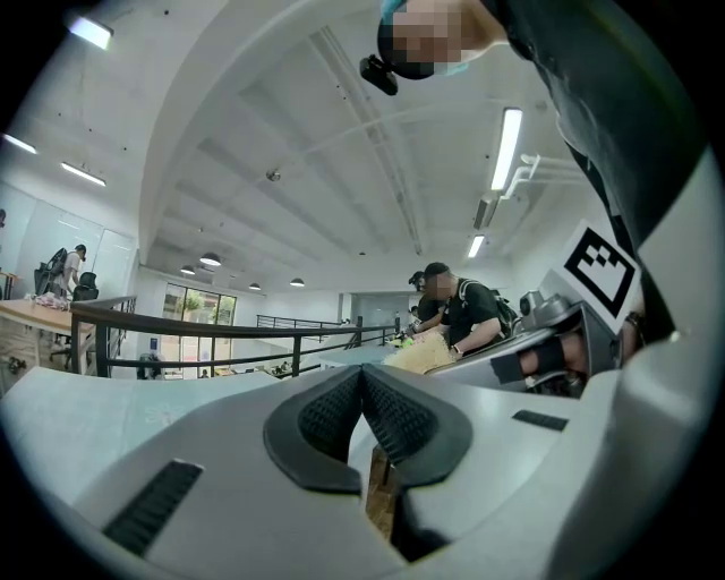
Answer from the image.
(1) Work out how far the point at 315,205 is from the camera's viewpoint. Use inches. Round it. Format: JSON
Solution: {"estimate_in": 146}
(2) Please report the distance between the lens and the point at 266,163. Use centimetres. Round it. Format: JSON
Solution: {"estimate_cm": 244}
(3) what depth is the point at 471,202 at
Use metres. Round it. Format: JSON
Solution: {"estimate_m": 2.96}
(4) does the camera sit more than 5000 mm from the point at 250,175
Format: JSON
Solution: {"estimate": false}
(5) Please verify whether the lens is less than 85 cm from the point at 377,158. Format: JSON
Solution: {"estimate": false}
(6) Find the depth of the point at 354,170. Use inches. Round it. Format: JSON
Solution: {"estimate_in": 106}
